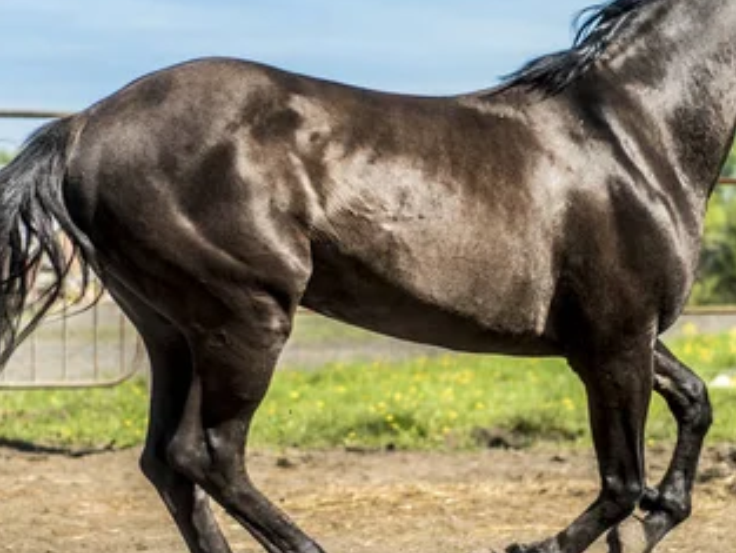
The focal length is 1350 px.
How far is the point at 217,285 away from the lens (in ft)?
13.6

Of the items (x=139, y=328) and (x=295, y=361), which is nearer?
(x=139, y=328)

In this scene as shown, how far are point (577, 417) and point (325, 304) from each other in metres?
6.20

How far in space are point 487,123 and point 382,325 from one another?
0.78 meters

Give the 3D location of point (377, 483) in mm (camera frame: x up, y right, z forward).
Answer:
(-1266, 58, 8222)

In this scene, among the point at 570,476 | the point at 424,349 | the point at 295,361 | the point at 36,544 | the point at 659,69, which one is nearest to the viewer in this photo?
the point at 659,69

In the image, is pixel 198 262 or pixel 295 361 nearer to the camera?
pixel 198 262

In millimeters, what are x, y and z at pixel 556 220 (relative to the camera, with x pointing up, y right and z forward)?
(189, 630, 4487)

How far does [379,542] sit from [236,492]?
7.89ft

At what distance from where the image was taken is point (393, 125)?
14.4 feet

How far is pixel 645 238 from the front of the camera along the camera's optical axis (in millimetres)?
4551

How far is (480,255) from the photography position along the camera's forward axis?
14.3ft

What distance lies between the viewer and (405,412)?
34.6ft

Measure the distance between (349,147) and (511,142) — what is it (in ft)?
1.98

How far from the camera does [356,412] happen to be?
10812 mm

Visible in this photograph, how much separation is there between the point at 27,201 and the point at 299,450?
5.41 m

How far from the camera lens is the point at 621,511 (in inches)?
182

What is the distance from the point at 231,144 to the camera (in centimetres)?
414

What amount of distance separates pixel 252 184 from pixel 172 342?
30.5 inches

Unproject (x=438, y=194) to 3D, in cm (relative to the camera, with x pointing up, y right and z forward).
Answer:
(26, 23, 432)

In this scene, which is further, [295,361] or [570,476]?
[295,361]

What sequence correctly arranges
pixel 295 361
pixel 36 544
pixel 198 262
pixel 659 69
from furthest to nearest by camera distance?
pixel 295 361, pixel 36 544, pixel 659 69, pixel 198 262

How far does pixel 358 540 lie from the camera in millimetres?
6603
